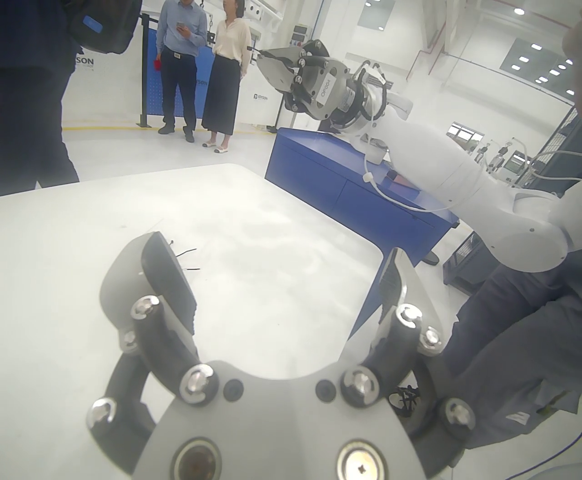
Prompt: Which lies at a shorter distance from the camera: point column 391, row 371 or point column 133, row 136?
Response: point column 391, row 371

Prompt: Which lies at a shorter distance from the camera: point column 188, row 271 or point column 388, row 270?
Response: point column 388, row 270

Prompt: Which lies at a shorter distance from the camera: point column 68, row 248 or point column 167, row 174?
Response: point column 68, row 248

Prompt: how far away is point column 68, row 248 from point column 388, row 270
(in cm) Roughly is fine.
Response: 43 cm

Prompt: Does point column 218, row 121 lie beyond 200 cm of the camera?
Response: yes

Prompt: Measure point column 167, row 174 to point column 391, row 371, straight line. (in cm) Roughly is fine.
Response: 65 cm

Prompt: how far apart point column 188, row 271 and point column 133, row 136
(in cm) Roughly is fine.
Response: 291 cm

